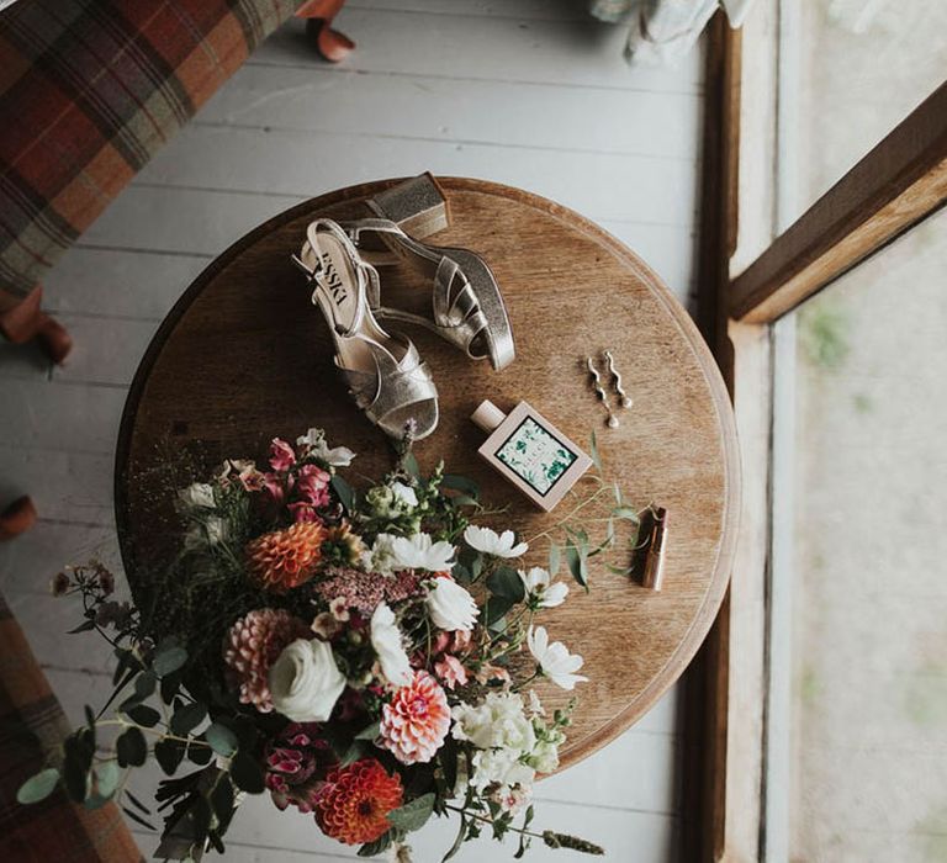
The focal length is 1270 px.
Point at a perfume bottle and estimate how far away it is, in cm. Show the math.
Position in the image: (530, 453)
Edges: (479, 407), (571, 487)
Apparent span = √((571 - 479)² + (487 - 407)²) = 122 px
Real span ≈ 11.2 cm
Depth = focal length · real span / apparent span = 1270 · 11.2 / 122 = 116.6 cm
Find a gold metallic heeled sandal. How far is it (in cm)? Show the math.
Position in the image: (364, 339)
Edges: (310, 226), (418, 438)
Apparent span = √((418 - 310)² + (438 - 226)²) = 238 px
Real span ≈ 21.8 cm
Depth = focal length · real span / apparent span = 1270 · 21.8 / 238 = 116.3 cm
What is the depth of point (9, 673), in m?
1.203
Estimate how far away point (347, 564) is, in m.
0.943
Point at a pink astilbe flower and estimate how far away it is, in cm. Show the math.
Position in the image: (366, 588)
Edges: (315, 589), (422, 588)
Apparent span = √((422 - 315)² + (589 - 588)²) = 107 px
Real span ≈ 7.9 cm
Depth = focal length · real span / apparent span = 1270 · 7.9 / 107 = 93.8 cm
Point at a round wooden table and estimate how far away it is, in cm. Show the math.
Position in the image: (555, 321)
Edges: (170, 316), (733, 503)
Apparent span = √((733 - 170)² + (503 - 316)²) = 593 px
Real span ≈ 55.5 cm
Depth = focal length · real span / apparent span = 1270 · 55.5 / 593 = 118.9 cm
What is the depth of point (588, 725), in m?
1.141
